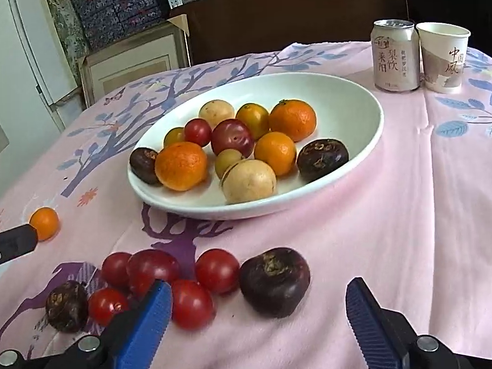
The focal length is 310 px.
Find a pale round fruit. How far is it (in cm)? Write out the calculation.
Location: (248, 181)
Edge pixels: (220, 186), (274, 175)
Size in pixels = √((274 - 220)² + (186 - 175)²) = 55 px
True size ≈ 4.1 cm
Distance = focal length · true size / size in pixels = 310 · 4.1 / 55 = 23.1 cm
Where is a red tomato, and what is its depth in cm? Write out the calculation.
Location: (215, 268)
Edge pixels: (217, 249), (217, 294)
Size in pixels = 294 - 249 = 45 px
True size ≈ 2.8 cm
Distance = focal length · true size / size in pixels = 310 · 2.8 / 45 = 19.3 cm
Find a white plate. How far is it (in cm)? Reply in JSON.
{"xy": [350, 116], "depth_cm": 29.6}
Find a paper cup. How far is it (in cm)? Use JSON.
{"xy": [443, 42], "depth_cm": 27.4}
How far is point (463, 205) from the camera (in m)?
0.19
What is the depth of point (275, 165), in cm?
24.2
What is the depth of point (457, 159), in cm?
23.0
